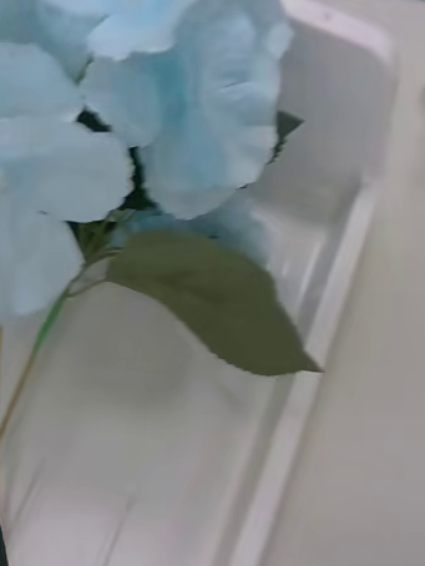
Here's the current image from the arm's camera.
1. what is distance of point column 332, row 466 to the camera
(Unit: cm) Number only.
28.0
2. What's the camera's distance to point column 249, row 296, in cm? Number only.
21.6
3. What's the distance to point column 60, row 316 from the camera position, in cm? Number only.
28.8
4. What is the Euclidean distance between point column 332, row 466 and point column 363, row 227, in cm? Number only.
14.0
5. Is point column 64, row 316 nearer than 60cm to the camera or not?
Yes
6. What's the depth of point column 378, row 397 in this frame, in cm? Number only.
29.3
